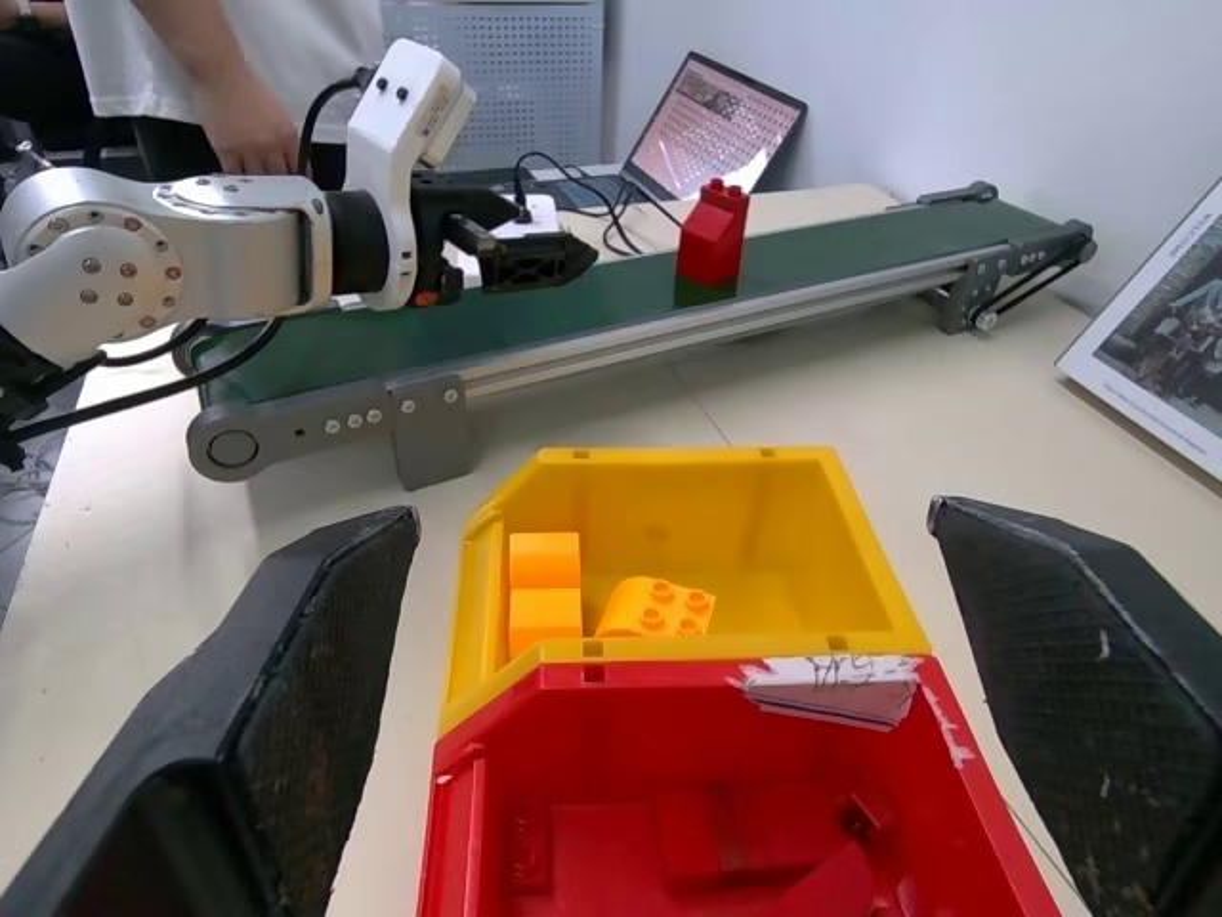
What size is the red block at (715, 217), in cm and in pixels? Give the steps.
Real size: about 6.7 cm
Edges: (705, 283), (722, 181)
Size in the image = sqrt((722 - 705)^2 + (283 - 181)^2) = 103 px
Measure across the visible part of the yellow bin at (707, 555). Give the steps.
Real size: about 17.5 cm
Edges: (460, 597), (868, 529)
Size in the image = sqrt((868 - 460)^2 + (597 - 529)^2) = 414 px
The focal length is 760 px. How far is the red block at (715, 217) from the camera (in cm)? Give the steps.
Distance from the camera = focal length * real size / size in the image = 760 * 6.7 / 103 = 49.4 cm
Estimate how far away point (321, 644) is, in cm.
7.0
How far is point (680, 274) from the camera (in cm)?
52.2
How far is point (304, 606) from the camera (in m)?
0.069
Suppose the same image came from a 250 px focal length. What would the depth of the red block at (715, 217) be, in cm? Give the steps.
Distance from the camera = focal length * real size / size in the image = 250 * 6.7 / 103 = 16.3 cm
